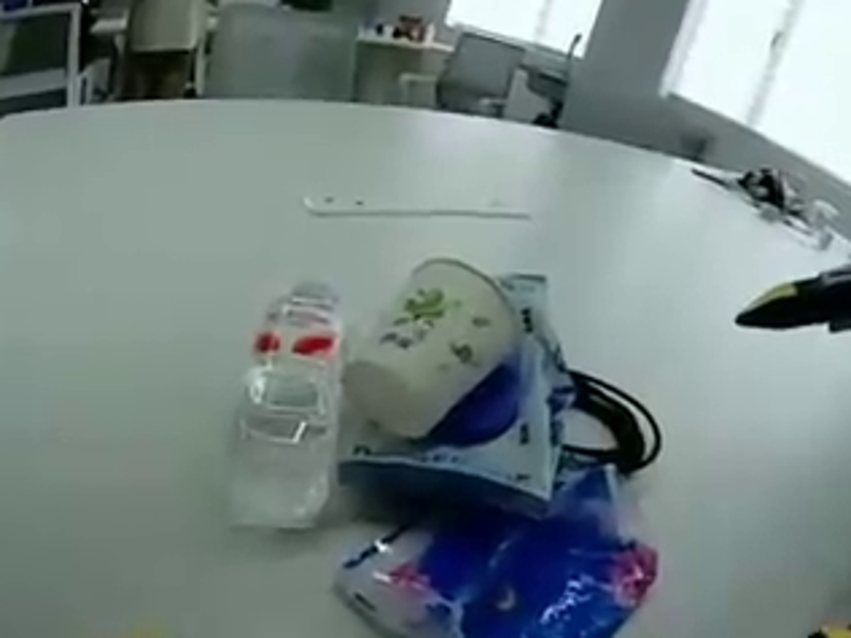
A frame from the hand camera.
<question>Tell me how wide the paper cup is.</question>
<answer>5.6 centimeters.</answer>
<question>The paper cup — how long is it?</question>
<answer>10.0 centimeters.</answer>
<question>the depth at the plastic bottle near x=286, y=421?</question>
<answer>24.4 centimeters.</answer>
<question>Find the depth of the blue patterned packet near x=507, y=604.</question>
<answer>24.1 centimeters.</answer>
